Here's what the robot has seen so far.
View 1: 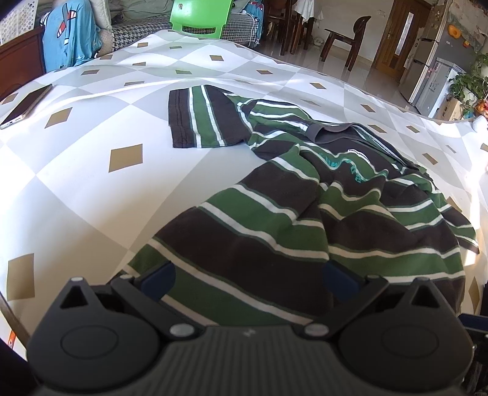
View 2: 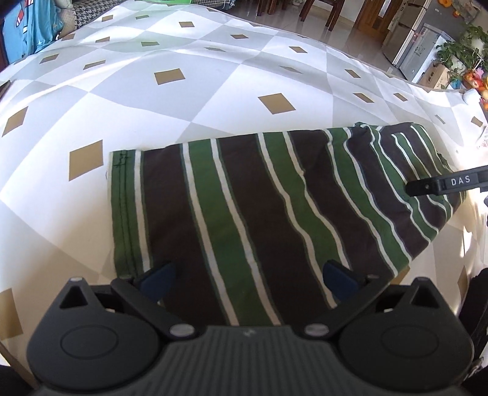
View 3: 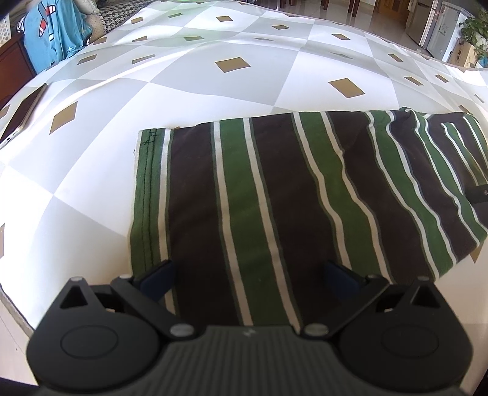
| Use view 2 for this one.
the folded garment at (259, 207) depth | 16 centimeters |
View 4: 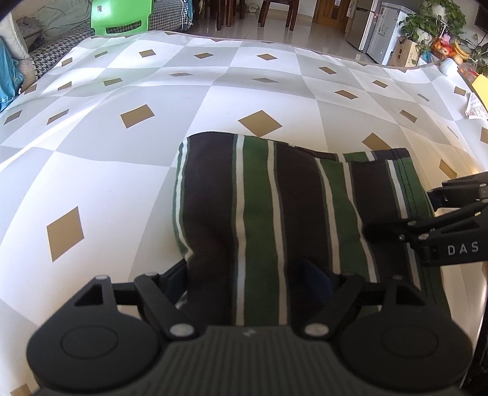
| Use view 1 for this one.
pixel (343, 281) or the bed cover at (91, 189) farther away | The bed cover at (91, 189) |
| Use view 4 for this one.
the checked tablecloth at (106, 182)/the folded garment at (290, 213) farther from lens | The checked tablecloth |
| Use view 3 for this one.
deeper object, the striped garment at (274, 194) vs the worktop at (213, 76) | The worktop |
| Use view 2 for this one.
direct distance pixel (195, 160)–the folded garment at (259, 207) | 6 centimeters |
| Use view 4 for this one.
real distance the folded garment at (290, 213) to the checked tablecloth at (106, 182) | 18 centimeters |
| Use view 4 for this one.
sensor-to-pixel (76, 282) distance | 14 centimeters |
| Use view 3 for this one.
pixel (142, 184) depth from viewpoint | 18 centimeters |
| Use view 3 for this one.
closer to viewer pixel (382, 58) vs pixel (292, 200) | Pixel (292, 200) |
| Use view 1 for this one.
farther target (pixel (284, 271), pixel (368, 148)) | Pixel (368, 148) |
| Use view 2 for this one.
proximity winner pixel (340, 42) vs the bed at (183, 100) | The bed at (183, 100) |
